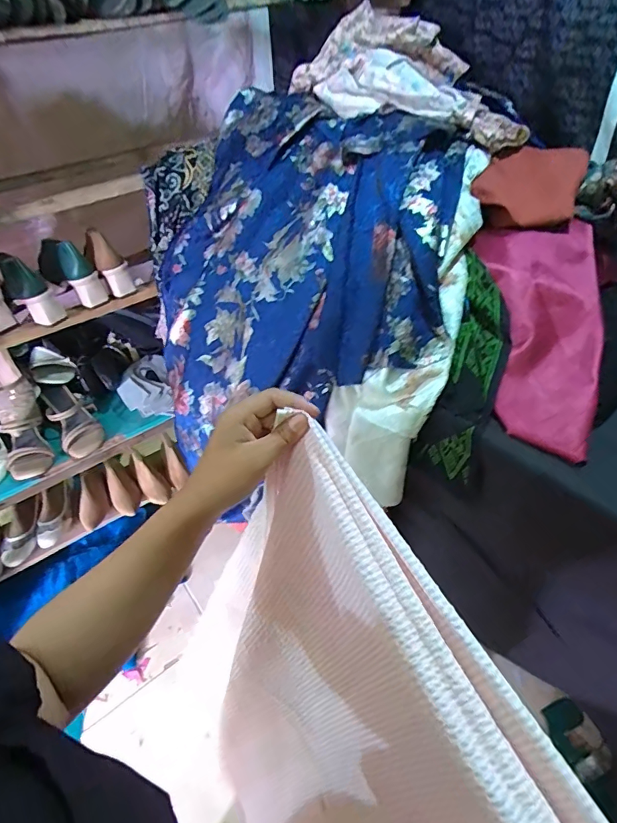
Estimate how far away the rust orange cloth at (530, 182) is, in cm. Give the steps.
Edge pixels: (471, 184), (580, 184)
Actual size parallel to the image plane: about 18.3 cm
Apparent size = 580 - 471 = 109 px
Focal length: about 460 px
Distance = focal length * actual size / apparent size = 460 * 18.3 / 109 = 77.2 cm
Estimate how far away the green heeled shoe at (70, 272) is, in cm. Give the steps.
Edge pixels: (42, 241), (104, 304)
Actual size parallel to the image plane: about 18.7 cm
Apparent size = sqrt((104 - 42)^2 + (304 - 241)^2) = 88 px
Distance = focal length * actual size / apparent size = 460 * 18.7 / 88 = 97.8 cm
